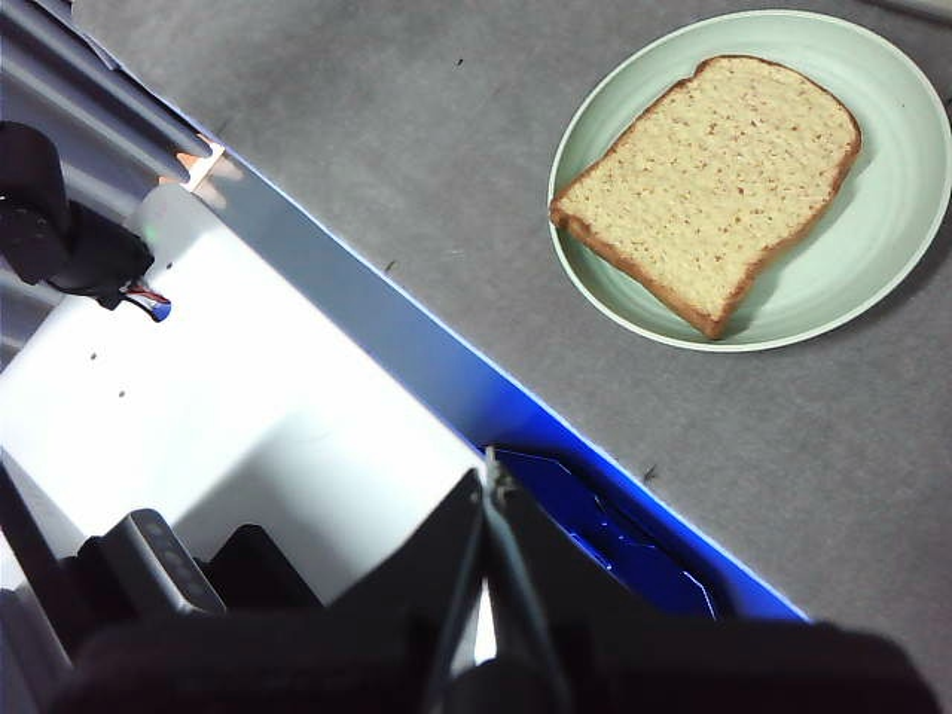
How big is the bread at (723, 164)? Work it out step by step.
Real size ~ 14.0 cm
Edge pixels: (630, 275), (801, 74)
Size in pixels = sqrt((801 - 630)**2 + (275 - 74)**2) = 264 px
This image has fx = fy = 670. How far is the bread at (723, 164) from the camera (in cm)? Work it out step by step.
Distance from the camera = focal length * real size / size in pixels = 670 * 14.0 / 264 = 35.5 cm
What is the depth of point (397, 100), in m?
0.486
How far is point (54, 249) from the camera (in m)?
0.448
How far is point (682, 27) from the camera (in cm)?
41.7
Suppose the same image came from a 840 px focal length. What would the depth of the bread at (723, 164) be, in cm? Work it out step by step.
Distance from the camera = focal length * real size / size in pixels = 840 * 14.0 / 264 = 44.5 cm
